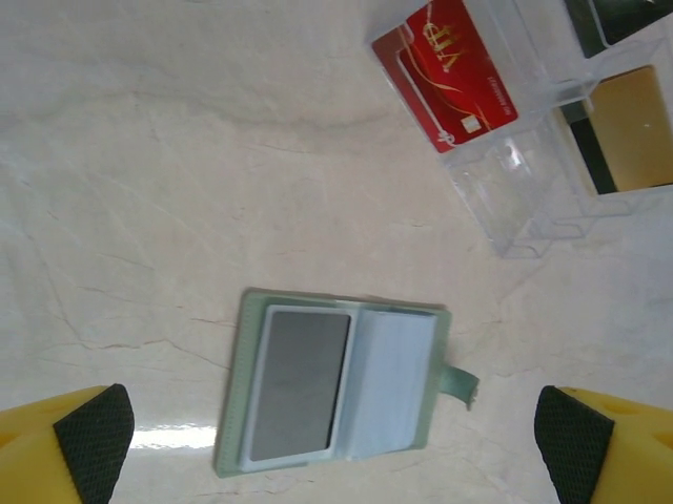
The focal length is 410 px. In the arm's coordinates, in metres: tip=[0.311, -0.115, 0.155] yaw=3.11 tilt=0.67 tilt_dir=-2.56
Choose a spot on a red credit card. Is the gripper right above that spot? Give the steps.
Red credit card: at (435, 60)
Spot straight below the gripper: (183, 302)
Gap right in the picture ≈ 0.138 m
Gap up in the picture ≈ 0.133 m
Picture right, in the arm's axes = (cos(yaw), sin(yaw)) = (cos(3.11), sin(3.11)) = (-1.000, 0.032)
Picture up, in the arm's axes = (-sin(yaw), cos(yaw)) = (-0.032, -1.000)
Move = gap right × picture right + gap up × picture up = 0.138 × (-1.000, 0.032) + 0.133 × (-0.032, -1.000) = (-0.142, -0.129) m
Goal = tip + move = (0.311, -0.115) + (-0.142, -0.129) = (0.169, -0.244) m
Length of the move = √((-0.142)² + (-0.129)²) = 0.192 m
Lined up (within 0.02 m)? 0.192 ≥ 0.02, so no
